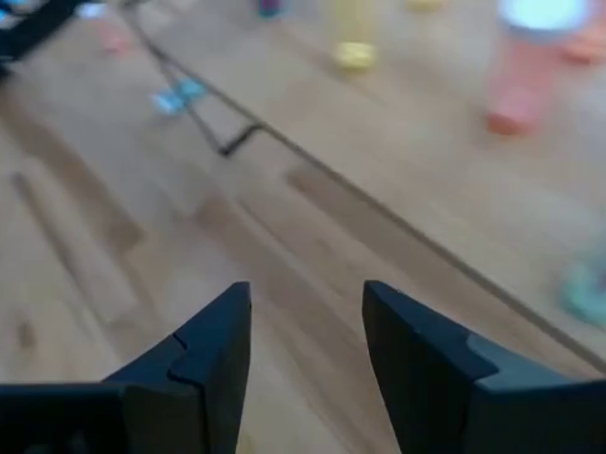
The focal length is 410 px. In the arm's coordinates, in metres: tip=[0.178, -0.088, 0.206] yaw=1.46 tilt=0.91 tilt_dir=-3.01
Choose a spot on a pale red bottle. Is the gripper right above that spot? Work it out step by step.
Pale red bottle: pixel (542, 20)
Where the gripper would land: (378, 398)
Gap right in the image ≈ 0.085 m
Gap up in the image ≈ 0.100 m
Image right, in the arm's axes = (cos(yaw), sin(yaw)) = (cos(1.46), sin(1.46)) = (0.111, 0.994)
Image up, in the arm's axes = (-sin(yaw), cos(yaw)) = (-0.994, 0.111)
Move = gap right * image right + gap up * image up = 0.085 * (0.111, 0.994) + 0.100 * (-0.994, 0.111) = (-0.090, 0.096) m
Goal = tip + move = (0.178, -0.088) + (-0.090, 0.096) = (0.088, 0.008) m
Length of the move = sqrt((-0.090)^2 + 0.096^2) = 0.132 m
Lined up (within 0.02 m)? 0.132 >= 0.02, so no
